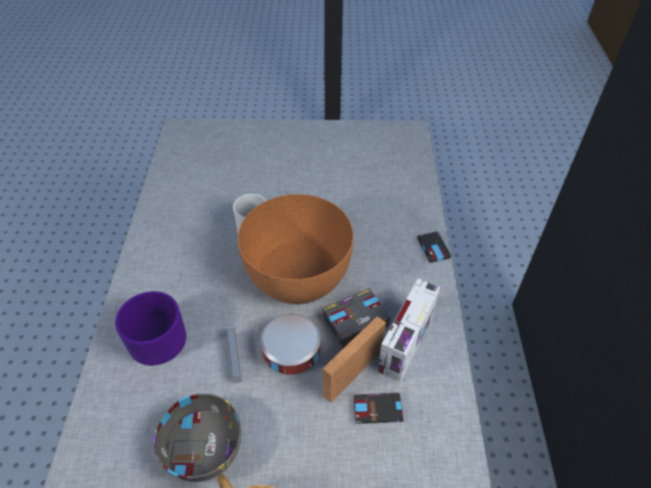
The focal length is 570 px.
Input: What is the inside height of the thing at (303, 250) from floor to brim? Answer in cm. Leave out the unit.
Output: 9.0
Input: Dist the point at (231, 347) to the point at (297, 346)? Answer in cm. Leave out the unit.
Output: 9.6
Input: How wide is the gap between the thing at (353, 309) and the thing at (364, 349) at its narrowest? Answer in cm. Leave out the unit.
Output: 1.9
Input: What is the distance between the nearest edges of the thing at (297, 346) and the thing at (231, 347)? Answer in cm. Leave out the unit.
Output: 3.4
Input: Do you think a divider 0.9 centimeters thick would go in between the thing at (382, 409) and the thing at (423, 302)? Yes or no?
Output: yes
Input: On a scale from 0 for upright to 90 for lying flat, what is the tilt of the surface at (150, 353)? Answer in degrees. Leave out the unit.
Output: 1
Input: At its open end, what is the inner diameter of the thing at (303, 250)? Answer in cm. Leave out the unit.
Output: 17.1
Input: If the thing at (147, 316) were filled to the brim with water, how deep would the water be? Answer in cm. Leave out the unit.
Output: 5.5
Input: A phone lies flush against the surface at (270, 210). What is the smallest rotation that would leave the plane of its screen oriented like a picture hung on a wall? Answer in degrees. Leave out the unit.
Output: 3
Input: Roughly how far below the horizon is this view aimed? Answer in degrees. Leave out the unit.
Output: 49
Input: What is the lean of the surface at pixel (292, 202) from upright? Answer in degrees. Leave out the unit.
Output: 2
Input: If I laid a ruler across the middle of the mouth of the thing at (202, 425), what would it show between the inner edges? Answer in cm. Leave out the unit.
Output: 10.4
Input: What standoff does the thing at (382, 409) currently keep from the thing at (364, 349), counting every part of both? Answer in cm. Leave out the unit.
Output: 1.7
